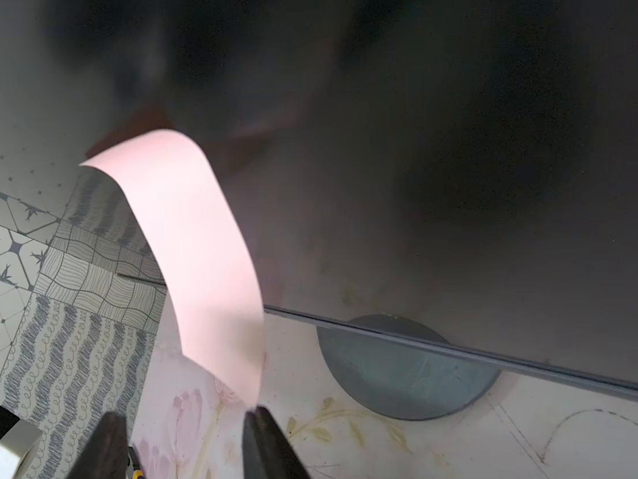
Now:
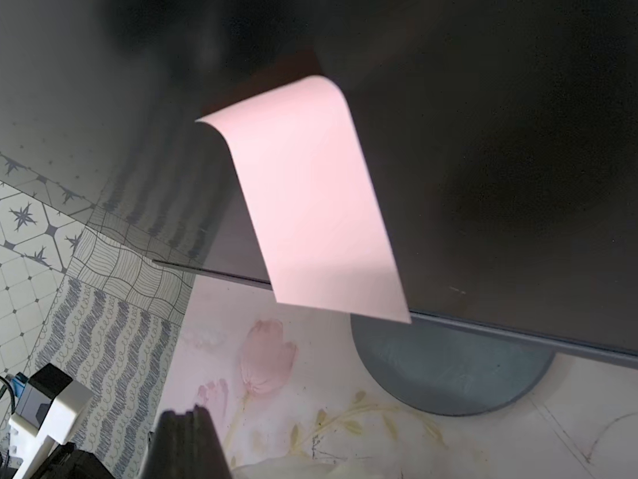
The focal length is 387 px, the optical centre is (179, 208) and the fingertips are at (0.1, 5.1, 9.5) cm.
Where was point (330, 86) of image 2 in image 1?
[185, 139]
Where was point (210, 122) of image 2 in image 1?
[96, 165]
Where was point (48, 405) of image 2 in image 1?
out of view
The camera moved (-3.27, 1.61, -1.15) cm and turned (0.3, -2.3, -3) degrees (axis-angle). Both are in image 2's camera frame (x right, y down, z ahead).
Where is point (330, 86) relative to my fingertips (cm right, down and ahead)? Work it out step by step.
Match in image 1: (185, 139)
Lens distortion: small
Without the rotation = (185, 139) rotated by (-0.3, 2.3, 3) degrees = (204, 142)
Shift in x = 204 - 330 = -126 px
Pixels from centre = 204 - 179 = 25 px
Depth = (focal length × move right - pixels from centre × move ahead) / shift = (387 × (-3.27) - 25 × (-1.15)) / (-126) = (-1265.49 - (-28.75)) / (-126) = -1236.74 / (-126) = 9.8 cm
Right of the camera ≈ 3.8 cm
Down from the camera ≈ -2.9 cm
From the fingertips = (right, down, depth) - fingertips = (3.8, -2.9, 9.8) - (0.1, 5.1, 9.5) = (3.7, -8.0, 0.3) cm
Between the fingers? no
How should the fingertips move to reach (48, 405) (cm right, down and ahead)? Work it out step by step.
Match in image 1: out of view, so can't triangulate
Estimated depth ≈ 28.0 cm
Right of the camera ≈ -9.5 cm
Down from the camera ≈ 13.3 cm
From the fingertips = (right, down, depth) - fingertips = (-9.5, 13.3, 28.0) - (0.1, 5.1, 9.5) = (-9.6, 8.2, 18.5) cm
Between the fingers? no
